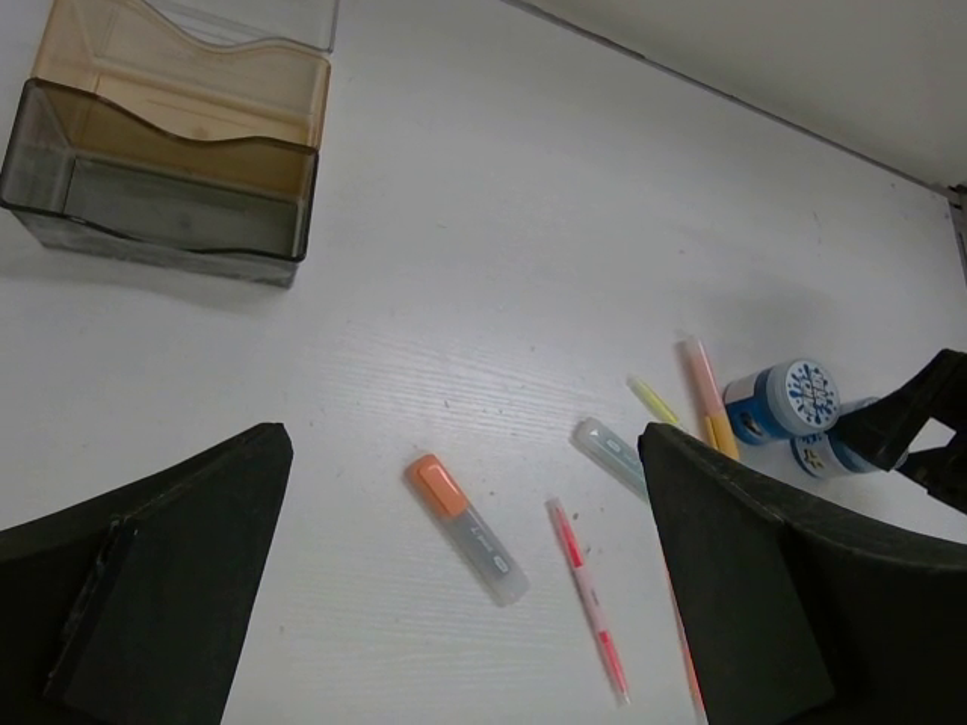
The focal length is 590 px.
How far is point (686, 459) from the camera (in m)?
0.119
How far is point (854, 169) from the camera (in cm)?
73.0
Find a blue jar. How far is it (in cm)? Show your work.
Pixel: (787, 401)
Opposite edges: (773, 367), (791, 439)
Size in the image = √((791 - 773)² + (439 - 367)²) = 74 px
True size ≈ 6.2 cm
Distance = focal length · true size / size in the image = 590 · 6.2 / 74 = 49.4 cm
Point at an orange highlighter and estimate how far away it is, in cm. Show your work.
Pixel: (431, 479)
Opposite edges: (417, 461), (519, 599)
Size in the image = √((519 - 417)² + (599 - 461)²) = 172 px
True size ≈ 11.8 cm
Distance = focal length · true size / size in the image = 590 · 11.8 / 172 = 40.5 cm
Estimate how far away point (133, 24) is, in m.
0.386
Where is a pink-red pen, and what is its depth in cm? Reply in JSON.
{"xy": [562, 527], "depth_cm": 43.8}
